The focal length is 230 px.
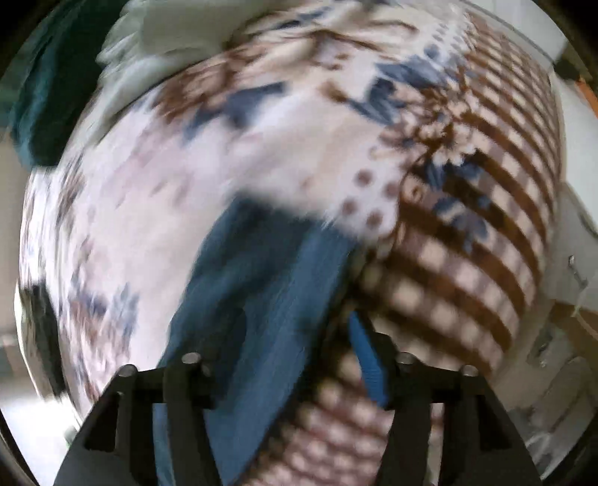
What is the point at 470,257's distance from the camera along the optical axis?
139 mm

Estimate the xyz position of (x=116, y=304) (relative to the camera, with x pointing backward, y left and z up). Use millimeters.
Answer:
(-242, 259, -71)

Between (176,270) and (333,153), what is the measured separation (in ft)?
0.62

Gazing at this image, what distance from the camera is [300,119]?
18.2cm

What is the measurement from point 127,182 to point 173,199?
0.368 ft

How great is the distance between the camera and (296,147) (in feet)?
0.60

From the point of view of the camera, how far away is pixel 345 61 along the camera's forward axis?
0.570 feet

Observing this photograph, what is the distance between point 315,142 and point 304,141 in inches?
0.40

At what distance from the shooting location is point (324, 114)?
6.96 inches

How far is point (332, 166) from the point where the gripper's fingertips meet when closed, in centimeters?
12.0

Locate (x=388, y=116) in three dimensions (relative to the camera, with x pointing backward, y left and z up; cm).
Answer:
(-16.4, -7.7, 12.0)

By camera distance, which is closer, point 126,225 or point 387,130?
point 387,130

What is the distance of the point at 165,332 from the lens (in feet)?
0.69

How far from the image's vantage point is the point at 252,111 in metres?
0.19

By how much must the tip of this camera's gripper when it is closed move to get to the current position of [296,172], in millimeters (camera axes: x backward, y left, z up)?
(-55, 4, 105)

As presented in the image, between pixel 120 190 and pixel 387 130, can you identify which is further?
pixel 120 190

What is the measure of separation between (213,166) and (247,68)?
0.428 ft

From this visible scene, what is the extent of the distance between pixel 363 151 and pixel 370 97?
6.2 cm

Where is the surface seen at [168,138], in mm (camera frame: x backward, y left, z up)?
(-222, 161, 142)

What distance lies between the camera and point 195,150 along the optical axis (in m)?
0.21

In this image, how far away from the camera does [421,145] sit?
6.18 inches

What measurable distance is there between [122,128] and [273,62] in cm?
27.4

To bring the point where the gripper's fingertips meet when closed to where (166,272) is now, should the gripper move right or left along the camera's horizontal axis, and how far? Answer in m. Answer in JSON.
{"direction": "left", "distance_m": 0.145}

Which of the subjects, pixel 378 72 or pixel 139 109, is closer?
pixel 378 72
